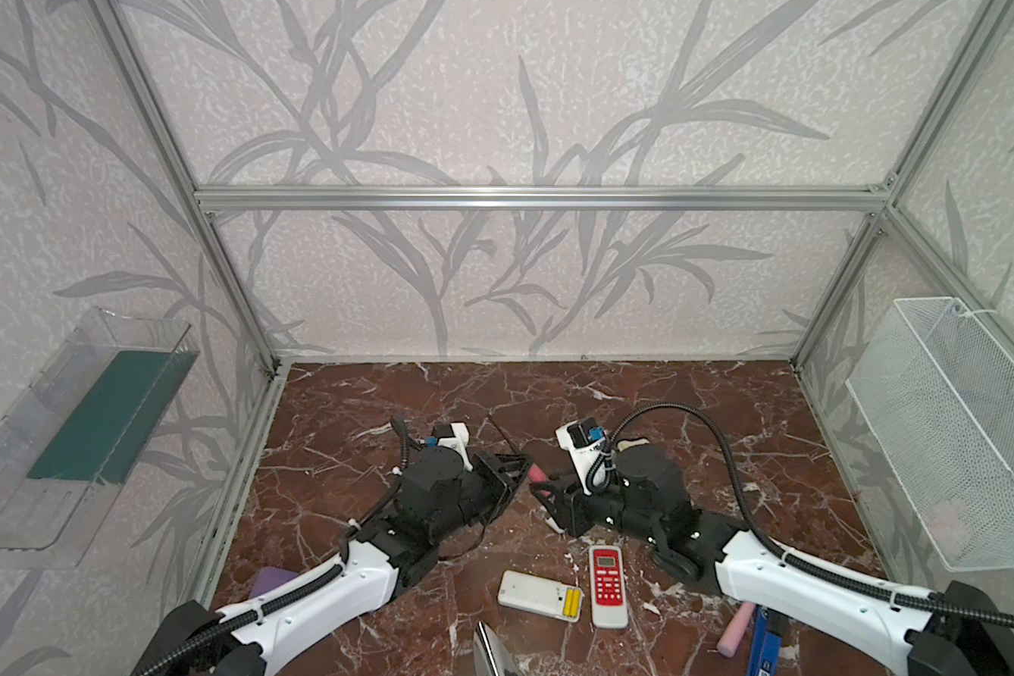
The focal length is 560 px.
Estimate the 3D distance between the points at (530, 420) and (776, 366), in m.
0.582
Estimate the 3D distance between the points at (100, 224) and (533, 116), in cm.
65.7
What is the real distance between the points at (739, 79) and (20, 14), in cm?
94.5
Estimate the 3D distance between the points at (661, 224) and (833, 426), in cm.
57.3
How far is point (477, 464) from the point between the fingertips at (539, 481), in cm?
11.5
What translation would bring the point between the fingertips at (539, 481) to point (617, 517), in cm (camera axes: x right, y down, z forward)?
9.1, 3.0, -10.9
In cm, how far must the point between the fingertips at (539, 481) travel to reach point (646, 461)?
21.3
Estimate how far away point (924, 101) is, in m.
0.870
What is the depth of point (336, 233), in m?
1.049
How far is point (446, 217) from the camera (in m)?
1.030
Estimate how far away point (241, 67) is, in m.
0.829
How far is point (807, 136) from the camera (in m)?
0.921
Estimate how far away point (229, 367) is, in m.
1.138
